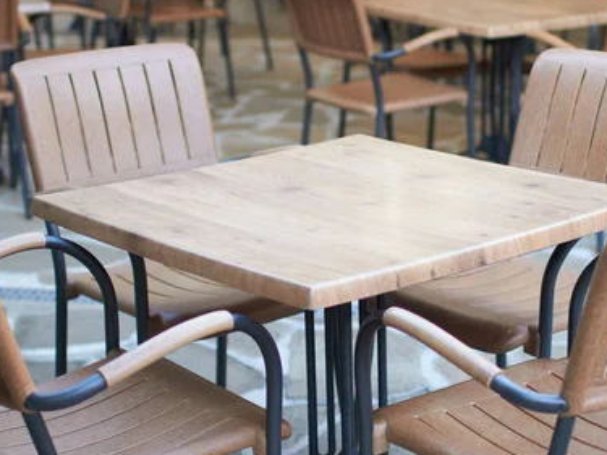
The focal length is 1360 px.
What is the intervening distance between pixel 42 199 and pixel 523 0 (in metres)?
3.05

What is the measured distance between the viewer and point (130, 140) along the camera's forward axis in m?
3.12

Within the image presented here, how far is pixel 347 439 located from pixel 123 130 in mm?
953

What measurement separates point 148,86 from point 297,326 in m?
1.05

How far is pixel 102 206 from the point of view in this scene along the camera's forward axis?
2465mm

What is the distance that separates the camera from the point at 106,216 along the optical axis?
2.39 metres

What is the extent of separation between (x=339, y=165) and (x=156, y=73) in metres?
0.63

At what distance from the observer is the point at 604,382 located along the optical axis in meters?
1.95

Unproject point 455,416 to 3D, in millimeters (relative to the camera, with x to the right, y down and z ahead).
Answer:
(254, 316, 2261)

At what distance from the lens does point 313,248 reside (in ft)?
7.10

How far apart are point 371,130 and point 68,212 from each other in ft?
13.4

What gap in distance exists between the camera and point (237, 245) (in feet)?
7.23

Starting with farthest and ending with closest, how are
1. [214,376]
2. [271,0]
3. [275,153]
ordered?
[271,0]
[214,376]
[275,153]

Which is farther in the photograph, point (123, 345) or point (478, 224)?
point (123, 345)

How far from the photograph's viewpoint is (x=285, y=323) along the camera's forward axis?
3.96 m

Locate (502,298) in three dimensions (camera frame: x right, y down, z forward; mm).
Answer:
(413, 148, 2804)

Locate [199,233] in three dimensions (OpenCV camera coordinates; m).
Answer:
(-0.17, 0.01, 2.28)

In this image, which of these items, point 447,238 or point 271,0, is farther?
point 271,0

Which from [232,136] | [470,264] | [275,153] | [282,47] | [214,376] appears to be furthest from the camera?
[282,47]

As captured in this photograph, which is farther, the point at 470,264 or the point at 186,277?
the point at 186,277

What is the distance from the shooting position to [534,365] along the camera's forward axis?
248 centimetres

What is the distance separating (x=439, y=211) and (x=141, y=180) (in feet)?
2.07

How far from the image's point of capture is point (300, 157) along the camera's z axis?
2.80 m
